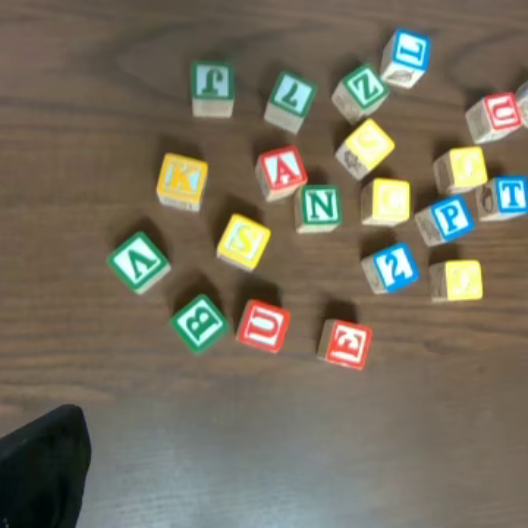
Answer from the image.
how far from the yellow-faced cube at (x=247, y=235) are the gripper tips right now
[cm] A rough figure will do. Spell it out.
Twenty-five centimetres.
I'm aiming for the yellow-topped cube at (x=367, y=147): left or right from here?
Right.
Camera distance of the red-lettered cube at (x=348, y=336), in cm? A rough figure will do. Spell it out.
Thirty-five centimetres.
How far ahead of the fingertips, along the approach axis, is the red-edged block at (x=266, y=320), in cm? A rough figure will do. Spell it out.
Twenty-one centimetres.
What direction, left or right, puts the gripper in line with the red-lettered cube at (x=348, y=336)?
Right.
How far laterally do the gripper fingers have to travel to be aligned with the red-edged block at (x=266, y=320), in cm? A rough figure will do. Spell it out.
Three centimetres to the left.
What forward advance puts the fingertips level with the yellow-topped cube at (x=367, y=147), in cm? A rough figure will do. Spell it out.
Thirty centimetres.
